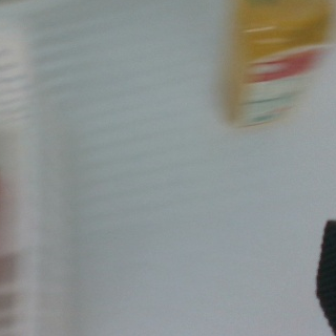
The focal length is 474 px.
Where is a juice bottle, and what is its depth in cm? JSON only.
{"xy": [280, 44], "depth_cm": 29.3}
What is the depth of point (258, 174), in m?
0.416
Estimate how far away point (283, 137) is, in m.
0.418
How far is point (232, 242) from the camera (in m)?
0.410
